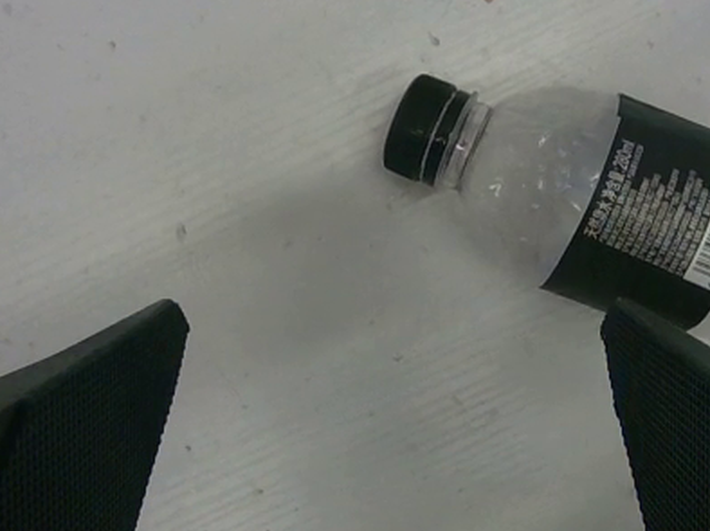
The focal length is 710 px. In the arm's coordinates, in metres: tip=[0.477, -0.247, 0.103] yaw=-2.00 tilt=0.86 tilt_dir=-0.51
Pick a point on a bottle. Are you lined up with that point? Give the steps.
Bottle: at (606, 198)
Spot straight below the gripper: (372, 306)
Gap right in the picture ≈ 0.059 m
Gap up in the picture ≈ 0.034 m
Picture right, in the arm's axes = (cos(yaw), sin(yaw)) = (cos(-2.00), sin(-2.00)) = (-0.416, -0.909)
Picture up, in the arm's axes = (-sin(yaw), cos(yaw)) = (0.909, -0.416)
Move = gap right * picture right + gap up * picture up = 0.059 * (-0.416, -0.909) + 0.034 * (0.909, -0.416) = (0.006, -0.068) m
Goal = tip + move = (0.477, -0.247) + (0.006, -0.068) = (0.483, -0.315) m
Distance to move = sqrt(0.006^2 + (-0.068)^2) = 0.068 m
Lined up (within 0.02 m)? 0.068 >= 0.02, so no
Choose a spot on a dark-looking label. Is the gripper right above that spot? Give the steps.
Dark-looking label: at (658, 242)
Spot straight below the gripper: (372, 306)
Gap right in the picture ≈ 0.072 m
Gap up in the picture ≈ 0.022 m
Picture right, in the arm's axes = (cos(yaw), sin(yaw)) = (cos(-2.00), sin(-2.00)) = (-0.416, -0.909)
Picture up, in the arm's axes = (-sin(yaw), cos(yaw)) = (0.909, -0.416)
Move = gap right * picture right + gap up * picture up = 0.072 * (-0.416, -0.909) + 0.022 * (0.909, -0.416) = (-0.010, -0.075) m
Goal = tip + move = (0.477, -0.247) + (-0.010, -0.075) = (0.467, -0.322) m
Distance to move = sqrt((-0.010)^2 + (-0.075)^2) = 0.076 m
Lined up (within 0.02 m)? 0.076 >= 0.02, so no
